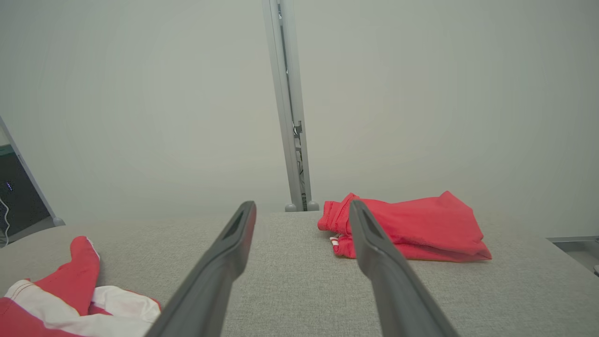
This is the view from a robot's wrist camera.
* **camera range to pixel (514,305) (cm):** 22.1
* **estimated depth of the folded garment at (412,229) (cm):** 30.3
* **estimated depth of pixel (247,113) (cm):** 66.3
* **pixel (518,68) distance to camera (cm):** 54.6
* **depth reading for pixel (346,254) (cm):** 30.4
